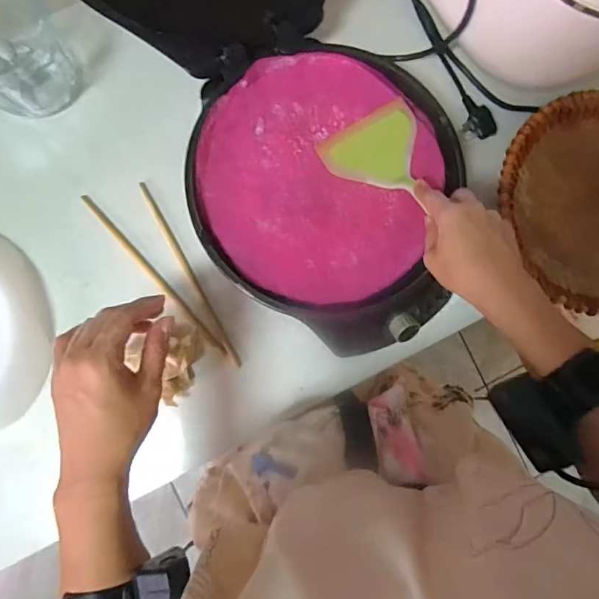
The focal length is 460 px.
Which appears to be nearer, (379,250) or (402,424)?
(402,424)

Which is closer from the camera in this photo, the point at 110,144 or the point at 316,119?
the point at 316,119

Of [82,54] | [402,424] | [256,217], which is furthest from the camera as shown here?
[82,54]

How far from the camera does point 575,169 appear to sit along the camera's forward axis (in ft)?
1.750

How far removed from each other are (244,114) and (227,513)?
0.401 meters

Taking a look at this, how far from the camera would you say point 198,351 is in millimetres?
515

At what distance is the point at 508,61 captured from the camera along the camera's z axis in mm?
521

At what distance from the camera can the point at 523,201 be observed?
535 millimetres

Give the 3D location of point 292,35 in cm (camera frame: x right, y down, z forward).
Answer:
(-0.8, -28.2, 48.0)

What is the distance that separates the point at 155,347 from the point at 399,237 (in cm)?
27.3

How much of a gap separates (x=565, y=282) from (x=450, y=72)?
0.974 feet

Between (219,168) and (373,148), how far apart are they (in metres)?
0.168

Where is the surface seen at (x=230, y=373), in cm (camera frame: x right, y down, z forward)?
(-7.6, 8.2, 51.3)

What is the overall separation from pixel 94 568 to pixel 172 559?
5.3 centimetres

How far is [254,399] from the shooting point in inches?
20.17

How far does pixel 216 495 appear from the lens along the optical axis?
46.2cm

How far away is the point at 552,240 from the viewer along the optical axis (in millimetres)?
550

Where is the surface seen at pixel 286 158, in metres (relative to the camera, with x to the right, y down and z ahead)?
(-0.014, -0.152, 0.489)

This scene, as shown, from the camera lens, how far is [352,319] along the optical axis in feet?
1.594

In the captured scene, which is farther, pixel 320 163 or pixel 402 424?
pixel 320 163

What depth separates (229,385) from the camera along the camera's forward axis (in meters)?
0.512

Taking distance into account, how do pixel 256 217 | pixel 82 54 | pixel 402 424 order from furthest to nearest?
pixel 82 54, pixel 256 217, pixel 402 424

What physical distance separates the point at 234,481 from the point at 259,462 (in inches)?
1.60
